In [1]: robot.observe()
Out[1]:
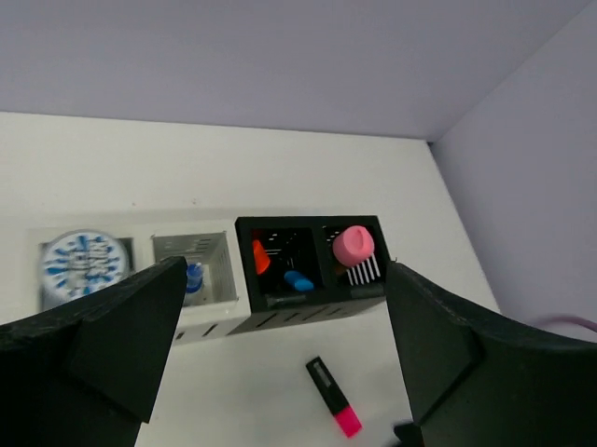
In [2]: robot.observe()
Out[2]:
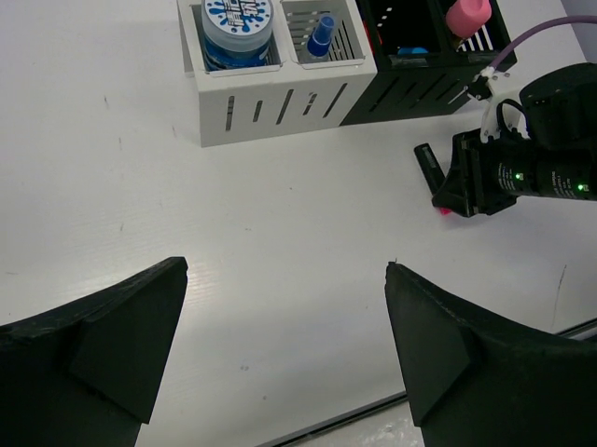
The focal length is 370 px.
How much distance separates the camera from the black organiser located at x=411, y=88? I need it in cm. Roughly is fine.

44

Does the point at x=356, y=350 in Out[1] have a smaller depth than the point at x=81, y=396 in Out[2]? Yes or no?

No.

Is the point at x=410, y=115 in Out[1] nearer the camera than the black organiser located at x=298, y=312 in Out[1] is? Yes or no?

No.

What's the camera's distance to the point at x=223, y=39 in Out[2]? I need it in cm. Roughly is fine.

32

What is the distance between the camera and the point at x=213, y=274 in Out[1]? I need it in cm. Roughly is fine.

45

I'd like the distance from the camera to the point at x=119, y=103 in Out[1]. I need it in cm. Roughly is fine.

52

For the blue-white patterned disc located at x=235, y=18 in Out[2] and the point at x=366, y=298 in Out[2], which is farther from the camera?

point at x=366, y=298 in Out[2]

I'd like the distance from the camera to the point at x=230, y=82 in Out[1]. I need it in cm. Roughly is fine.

54

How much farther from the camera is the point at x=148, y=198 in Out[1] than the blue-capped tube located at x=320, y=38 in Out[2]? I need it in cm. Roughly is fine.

14

